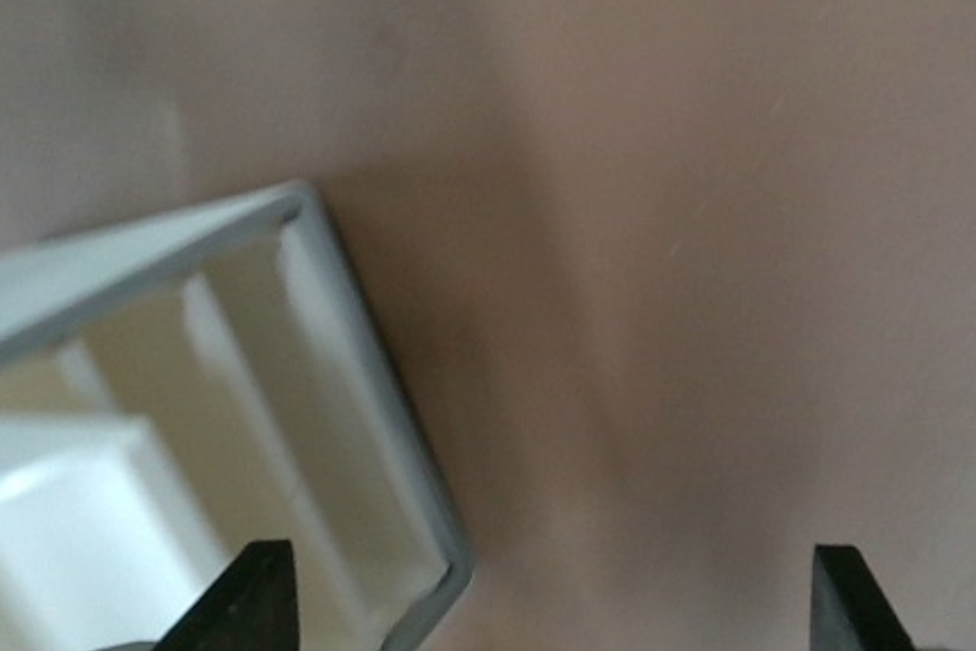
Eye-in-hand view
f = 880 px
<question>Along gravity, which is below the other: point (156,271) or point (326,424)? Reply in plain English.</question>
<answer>Point (326,424) is lower.</answer>
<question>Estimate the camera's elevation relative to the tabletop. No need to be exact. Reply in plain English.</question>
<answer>The camera is at 13 in.</answer>
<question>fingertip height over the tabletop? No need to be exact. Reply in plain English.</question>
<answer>I'd estimate 9 in.</answer>
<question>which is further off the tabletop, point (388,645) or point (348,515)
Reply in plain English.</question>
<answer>Point (388,645) is higher.</answer>
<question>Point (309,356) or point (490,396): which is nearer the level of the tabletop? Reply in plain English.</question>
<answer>It's point (490,396).</answer>
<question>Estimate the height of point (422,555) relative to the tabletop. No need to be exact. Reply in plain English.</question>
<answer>It's 1 in up.</answer>
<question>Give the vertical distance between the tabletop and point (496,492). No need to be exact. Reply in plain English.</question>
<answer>Its height is 0 in.</answer>
